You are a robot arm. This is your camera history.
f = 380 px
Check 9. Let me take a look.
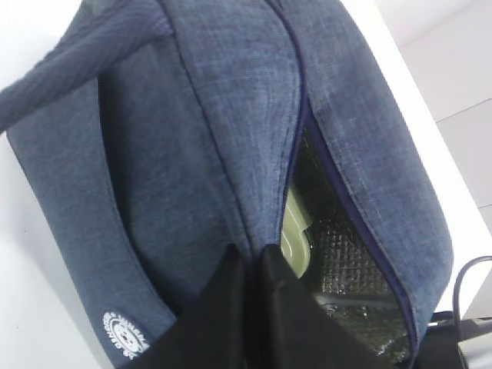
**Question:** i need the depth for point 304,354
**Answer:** 0.064 m

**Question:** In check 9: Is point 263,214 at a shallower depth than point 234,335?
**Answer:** No

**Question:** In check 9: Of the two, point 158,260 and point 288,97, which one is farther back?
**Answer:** Point 158,260

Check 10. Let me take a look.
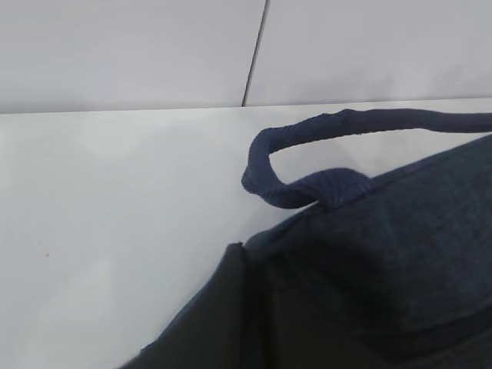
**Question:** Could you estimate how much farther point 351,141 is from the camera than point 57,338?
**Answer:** 0.165 m

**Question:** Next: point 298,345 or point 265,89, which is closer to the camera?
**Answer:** Point 298,345

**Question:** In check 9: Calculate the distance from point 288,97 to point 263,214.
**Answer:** 0.035 m

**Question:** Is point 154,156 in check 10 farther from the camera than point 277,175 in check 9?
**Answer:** Yes

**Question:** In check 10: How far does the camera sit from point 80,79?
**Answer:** 0.335 m

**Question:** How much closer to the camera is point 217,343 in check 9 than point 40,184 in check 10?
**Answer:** 0.226 m

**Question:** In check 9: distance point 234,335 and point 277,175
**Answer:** 0.048 m

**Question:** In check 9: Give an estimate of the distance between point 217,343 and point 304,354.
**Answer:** 0.015 m

